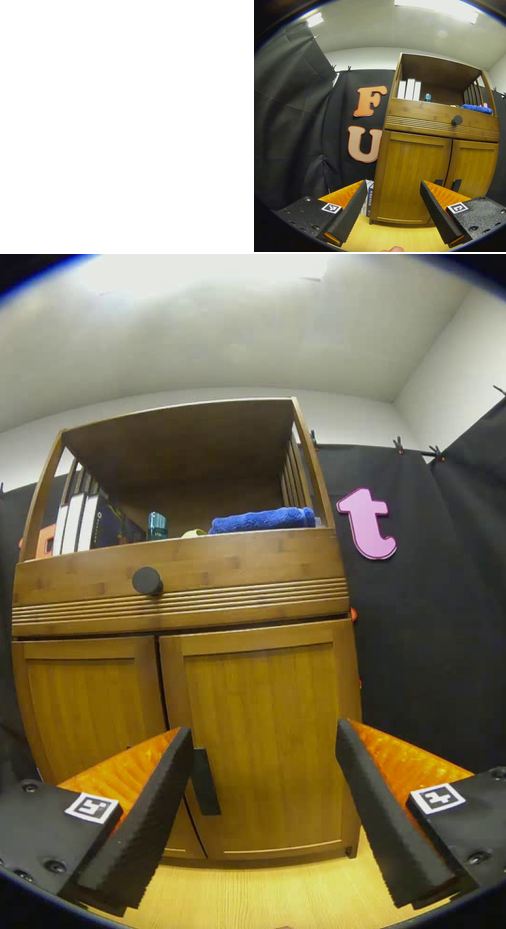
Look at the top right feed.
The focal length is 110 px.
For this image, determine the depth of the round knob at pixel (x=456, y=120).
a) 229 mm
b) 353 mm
b
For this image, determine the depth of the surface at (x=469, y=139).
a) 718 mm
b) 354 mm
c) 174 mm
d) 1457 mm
b
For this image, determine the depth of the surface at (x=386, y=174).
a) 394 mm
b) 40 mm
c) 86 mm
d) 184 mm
a
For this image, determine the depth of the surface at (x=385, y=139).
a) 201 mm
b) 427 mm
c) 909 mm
b
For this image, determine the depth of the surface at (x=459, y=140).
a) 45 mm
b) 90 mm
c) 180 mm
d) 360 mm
d
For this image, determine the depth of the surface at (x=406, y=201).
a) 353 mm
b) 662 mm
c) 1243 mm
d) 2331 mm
a
